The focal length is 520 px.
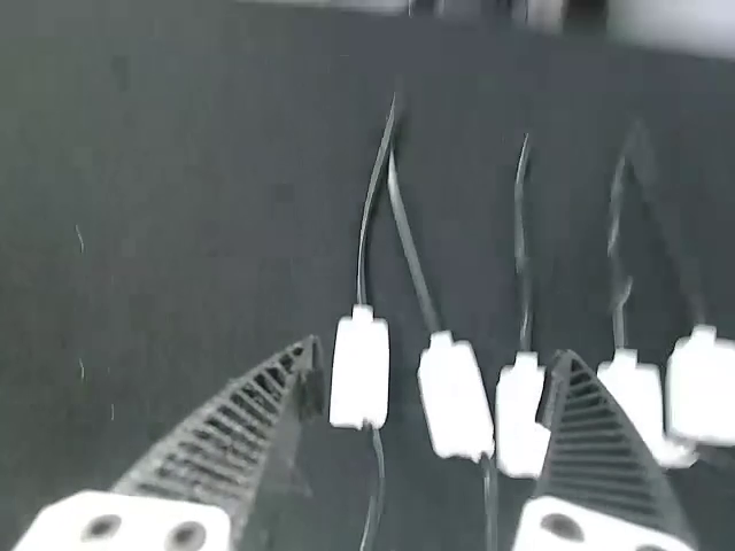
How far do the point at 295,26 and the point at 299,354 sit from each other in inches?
10.17

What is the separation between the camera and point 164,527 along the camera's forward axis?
73mm

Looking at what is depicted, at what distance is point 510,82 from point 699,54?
11.8 centimetres

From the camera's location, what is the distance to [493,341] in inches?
11.58

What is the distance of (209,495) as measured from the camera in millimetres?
81

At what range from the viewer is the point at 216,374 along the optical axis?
288 mm

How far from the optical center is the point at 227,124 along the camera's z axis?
30.8cm

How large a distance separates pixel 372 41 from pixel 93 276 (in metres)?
0.21

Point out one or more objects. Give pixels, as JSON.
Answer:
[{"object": "thin black cord", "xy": [372, 195]}]

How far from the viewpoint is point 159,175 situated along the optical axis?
30.3 cm

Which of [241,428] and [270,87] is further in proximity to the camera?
[270,87]

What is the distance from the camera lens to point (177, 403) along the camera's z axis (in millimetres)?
285

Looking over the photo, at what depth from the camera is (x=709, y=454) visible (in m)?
0.28

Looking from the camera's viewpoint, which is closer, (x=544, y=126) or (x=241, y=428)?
(x=241, y=428)

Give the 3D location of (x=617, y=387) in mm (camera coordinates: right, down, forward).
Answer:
(139, 65, 284)

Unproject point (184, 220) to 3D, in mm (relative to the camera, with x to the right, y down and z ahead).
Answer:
(-101, -27, 300)

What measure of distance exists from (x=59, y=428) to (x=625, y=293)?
0.32m
